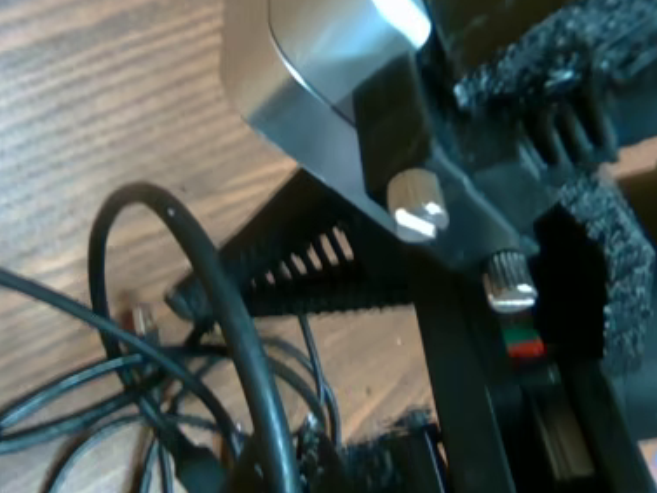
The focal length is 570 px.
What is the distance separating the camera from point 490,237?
3.17 inches

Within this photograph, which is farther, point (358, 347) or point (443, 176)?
point (358, 347)

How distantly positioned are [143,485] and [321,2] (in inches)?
10.34

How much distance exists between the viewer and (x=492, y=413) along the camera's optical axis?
0.298 feet

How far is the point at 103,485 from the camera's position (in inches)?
10.08

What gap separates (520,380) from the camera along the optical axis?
0.316ft

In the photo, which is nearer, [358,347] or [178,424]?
[178,424]

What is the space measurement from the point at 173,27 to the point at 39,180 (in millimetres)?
115

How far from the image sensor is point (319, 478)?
72 mm

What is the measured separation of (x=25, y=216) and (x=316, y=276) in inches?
6.07

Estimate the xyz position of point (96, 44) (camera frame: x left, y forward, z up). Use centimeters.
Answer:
(11.6, 27.8, 10.1)

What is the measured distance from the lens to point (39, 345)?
245 mm

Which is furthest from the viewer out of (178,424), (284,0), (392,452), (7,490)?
(178,424)

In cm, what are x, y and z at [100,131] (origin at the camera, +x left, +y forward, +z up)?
(11.3, 27.4, 5.7)

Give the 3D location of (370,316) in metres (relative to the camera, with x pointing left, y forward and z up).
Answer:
(-0.027, 0.375, -0.046)

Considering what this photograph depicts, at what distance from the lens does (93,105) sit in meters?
0.273

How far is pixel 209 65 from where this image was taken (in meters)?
0.319

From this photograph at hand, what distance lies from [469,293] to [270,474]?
1.99 inches

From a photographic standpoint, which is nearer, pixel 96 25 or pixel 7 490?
pixel 7 490

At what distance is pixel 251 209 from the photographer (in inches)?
12.86

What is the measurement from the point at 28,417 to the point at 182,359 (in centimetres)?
7.3

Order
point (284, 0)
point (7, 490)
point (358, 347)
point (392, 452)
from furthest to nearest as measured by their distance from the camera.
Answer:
point (358, 347) → point (7, 490) → point (392, 452) → point (284, 0)

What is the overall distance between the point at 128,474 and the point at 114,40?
21.5 centimetres
